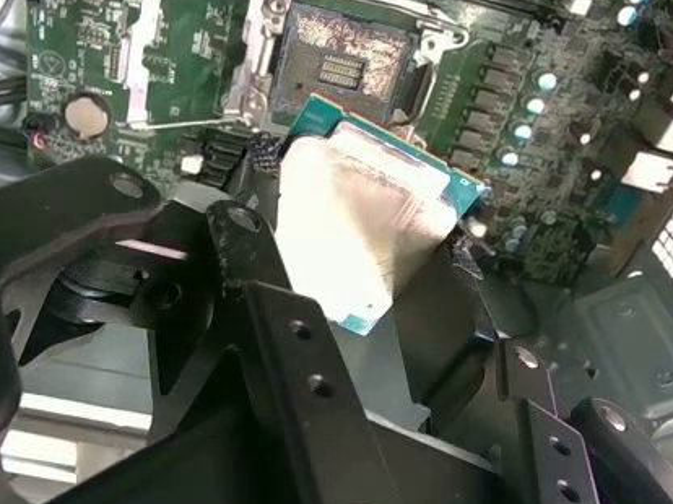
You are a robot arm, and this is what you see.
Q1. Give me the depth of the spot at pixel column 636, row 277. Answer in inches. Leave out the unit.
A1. 12.4

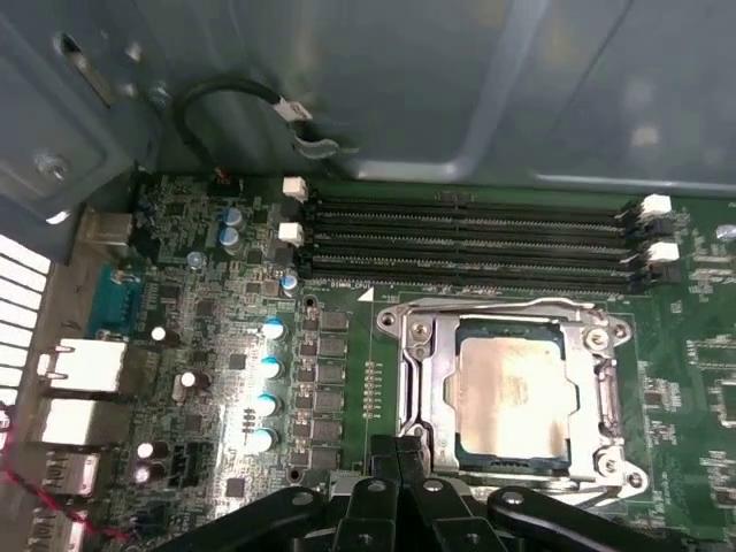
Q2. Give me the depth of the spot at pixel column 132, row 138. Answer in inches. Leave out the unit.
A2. 5.9

